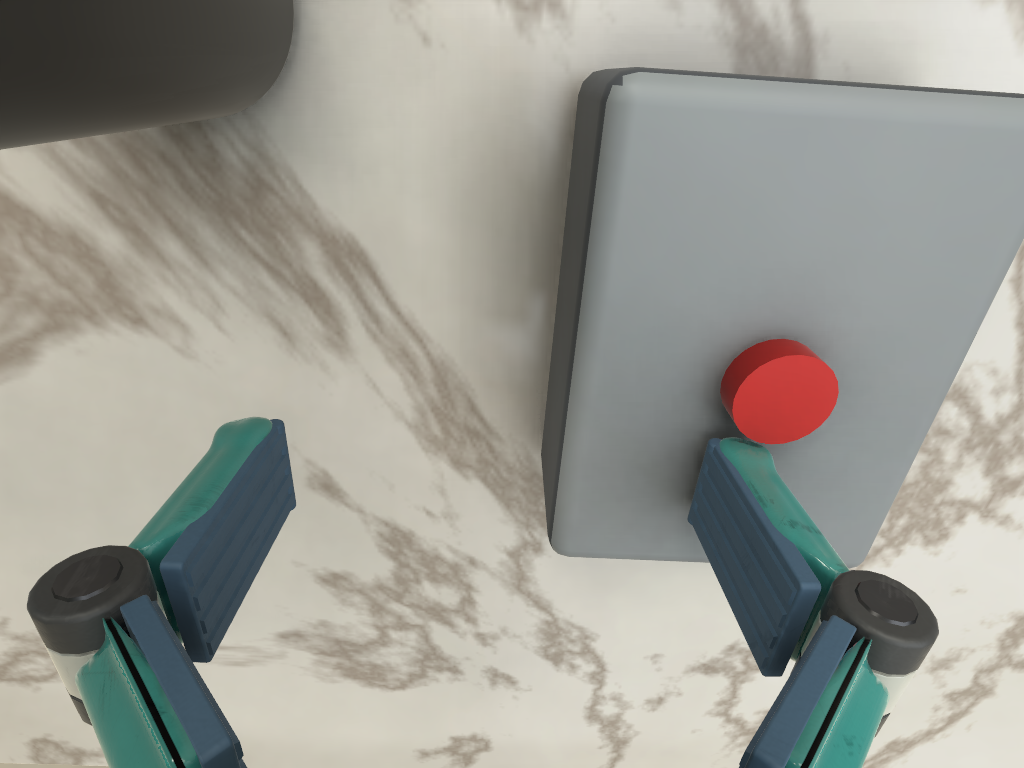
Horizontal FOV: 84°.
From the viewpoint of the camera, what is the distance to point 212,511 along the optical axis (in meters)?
0.099

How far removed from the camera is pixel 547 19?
0.447 ft

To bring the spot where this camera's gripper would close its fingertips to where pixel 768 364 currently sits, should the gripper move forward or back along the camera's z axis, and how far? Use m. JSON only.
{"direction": "back", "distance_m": 0.019}

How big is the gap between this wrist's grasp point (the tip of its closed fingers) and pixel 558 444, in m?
0.018

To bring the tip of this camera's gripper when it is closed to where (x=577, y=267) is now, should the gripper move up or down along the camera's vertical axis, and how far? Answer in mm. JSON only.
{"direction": "up", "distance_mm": 46}

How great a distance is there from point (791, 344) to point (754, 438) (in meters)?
0.022

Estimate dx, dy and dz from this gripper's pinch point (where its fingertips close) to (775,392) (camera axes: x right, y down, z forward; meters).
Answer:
(0.059, -0.019, -0.016)

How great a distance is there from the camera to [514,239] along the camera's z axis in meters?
0.162

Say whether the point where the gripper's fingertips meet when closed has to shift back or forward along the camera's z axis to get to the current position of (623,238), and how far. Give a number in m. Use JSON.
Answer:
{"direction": "back", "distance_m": 0.023}

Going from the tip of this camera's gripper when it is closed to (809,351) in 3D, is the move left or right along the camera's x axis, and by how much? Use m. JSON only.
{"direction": "right", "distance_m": 0.066}

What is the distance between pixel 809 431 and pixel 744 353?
0.074 feet

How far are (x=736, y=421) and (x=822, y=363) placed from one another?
21 mm

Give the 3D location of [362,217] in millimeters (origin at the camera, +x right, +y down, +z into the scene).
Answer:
(-42, -47, 159)

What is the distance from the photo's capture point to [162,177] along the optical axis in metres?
0.153

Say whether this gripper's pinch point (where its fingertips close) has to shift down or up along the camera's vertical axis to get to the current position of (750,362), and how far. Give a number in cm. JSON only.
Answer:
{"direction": "up", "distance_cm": 2.5}

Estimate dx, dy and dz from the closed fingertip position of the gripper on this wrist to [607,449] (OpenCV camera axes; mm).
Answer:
(27, -5, 1)

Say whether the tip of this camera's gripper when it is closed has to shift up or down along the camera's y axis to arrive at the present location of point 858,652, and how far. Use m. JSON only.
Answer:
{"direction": "down", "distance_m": 0.019}

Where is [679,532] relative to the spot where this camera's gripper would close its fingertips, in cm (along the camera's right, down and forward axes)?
(4.8, 1.9, 1.4)

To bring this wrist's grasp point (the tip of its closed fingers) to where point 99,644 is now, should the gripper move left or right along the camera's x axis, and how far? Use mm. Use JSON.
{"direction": "left", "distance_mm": 56}

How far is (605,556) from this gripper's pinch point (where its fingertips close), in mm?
44
